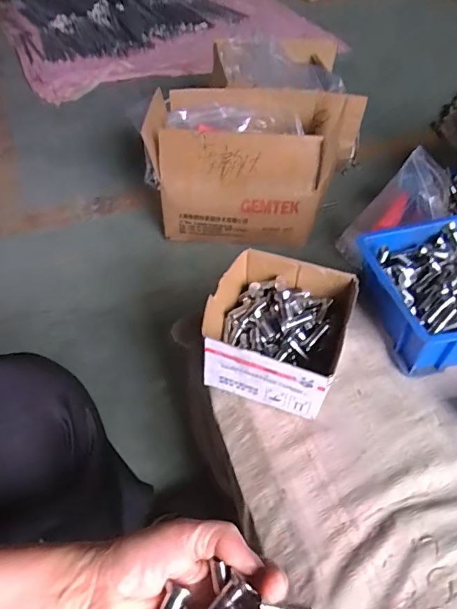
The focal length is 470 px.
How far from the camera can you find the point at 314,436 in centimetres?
48.0

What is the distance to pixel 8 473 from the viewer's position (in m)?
0.364

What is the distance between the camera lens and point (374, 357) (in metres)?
0.560

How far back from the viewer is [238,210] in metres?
1.085

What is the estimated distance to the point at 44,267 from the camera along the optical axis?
121.8 centimetres

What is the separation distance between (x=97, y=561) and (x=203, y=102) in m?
1.096

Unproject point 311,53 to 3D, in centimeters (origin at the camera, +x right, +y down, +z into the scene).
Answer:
(22.7, -68.6, 136.5)

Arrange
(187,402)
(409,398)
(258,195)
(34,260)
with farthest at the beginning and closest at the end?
1. (34,260)
2. (258,195)
3. (187,402)
4. (409,398)

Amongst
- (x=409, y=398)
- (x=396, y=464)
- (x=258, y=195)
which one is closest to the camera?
(x=396, y=464)

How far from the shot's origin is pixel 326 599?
1.237ft

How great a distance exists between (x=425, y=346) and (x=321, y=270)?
0.136 metres

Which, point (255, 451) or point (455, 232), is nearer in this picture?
point (255, 451)

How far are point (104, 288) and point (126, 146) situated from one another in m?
0.545

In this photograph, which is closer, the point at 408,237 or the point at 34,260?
the point at 408,237

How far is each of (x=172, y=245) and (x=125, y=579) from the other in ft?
3.222

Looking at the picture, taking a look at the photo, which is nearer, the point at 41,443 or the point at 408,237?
the point at 41,443

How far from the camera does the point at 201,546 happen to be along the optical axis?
0.260 m

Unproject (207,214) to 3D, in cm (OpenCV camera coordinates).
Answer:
(-4.8, -20.4, 110.1)

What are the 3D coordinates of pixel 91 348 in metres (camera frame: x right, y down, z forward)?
(-0.264, 0.086, 0.899)

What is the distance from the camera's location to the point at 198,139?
997 mm

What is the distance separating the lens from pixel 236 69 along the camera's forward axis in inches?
54.34

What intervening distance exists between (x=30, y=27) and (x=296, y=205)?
2.096 metres

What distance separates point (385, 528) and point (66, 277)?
100.6 cm
